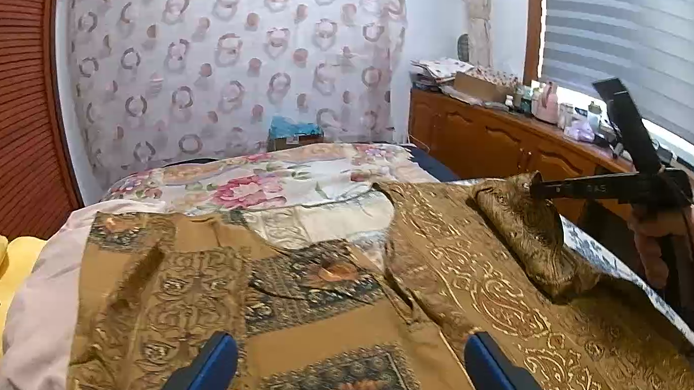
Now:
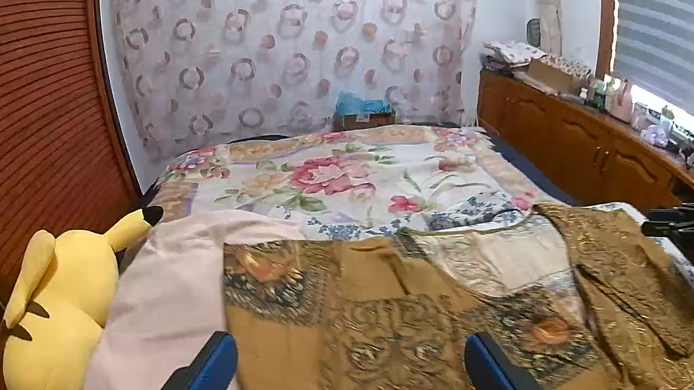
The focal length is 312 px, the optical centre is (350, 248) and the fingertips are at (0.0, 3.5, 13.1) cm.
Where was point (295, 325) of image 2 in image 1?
[120, 253]
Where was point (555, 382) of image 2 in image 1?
[329, 312]
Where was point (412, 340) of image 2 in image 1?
[211, 277]
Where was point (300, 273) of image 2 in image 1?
[138, 228]
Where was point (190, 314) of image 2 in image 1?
[74, 258]
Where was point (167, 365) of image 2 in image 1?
[55, 287]
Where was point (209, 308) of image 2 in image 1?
[82, 250]
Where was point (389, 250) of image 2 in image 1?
[215, 219]
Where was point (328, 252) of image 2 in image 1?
[168, 221]
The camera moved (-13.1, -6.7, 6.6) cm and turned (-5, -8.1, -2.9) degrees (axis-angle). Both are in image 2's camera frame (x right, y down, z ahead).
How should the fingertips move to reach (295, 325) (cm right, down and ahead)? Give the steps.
In image 1: (120, 253)
Lens distortion: too large to triangulate
Depth ~ 16.8 cm
Right of the camera ~ -3.0 cm
Down from the camera ~ 4.3 cm
From the fingertips = (right, down, depth) - fingertips = (-3.0, 4.3, 16.8) - (0.0, 3.5, 13.1) = (-3.0, 0.8, 3.7) cm
Would the fingertips close on that exact spot? no
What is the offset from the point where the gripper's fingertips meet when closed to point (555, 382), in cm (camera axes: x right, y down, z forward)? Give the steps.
In image 1: (329, 312)
Lens distortion: too large to triangulate
Depth ~ 17.1 cm
Right of the camera ~ 14.6 cm
Down from the camera ~ 9.5 cm
From the fingertips = (right, down, depth) - fingertips = (14.6, 9.5, 17.1) - (0.0, 3.5, 13.1) = (14.6, 6.0, 4.0) cm
Would the fingertips close on that exact spot? no
